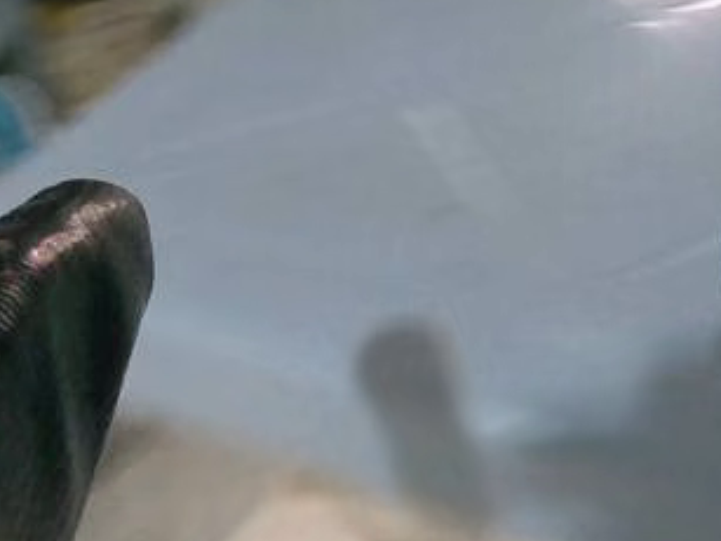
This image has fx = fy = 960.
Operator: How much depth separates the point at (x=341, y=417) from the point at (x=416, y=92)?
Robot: Depth difference is 9.8cm.
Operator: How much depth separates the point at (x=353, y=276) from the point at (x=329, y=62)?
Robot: Depth difference is 8.9cm.
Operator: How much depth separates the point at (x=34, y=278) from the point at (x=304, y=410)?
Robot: Depth difference is 15.0cm.
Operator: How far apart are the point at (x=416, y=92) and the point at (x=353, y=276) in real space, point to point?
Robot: Around 9.5cm, point to point.
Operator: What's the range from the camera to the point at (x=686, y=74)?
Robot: Approximately 32.5cm.
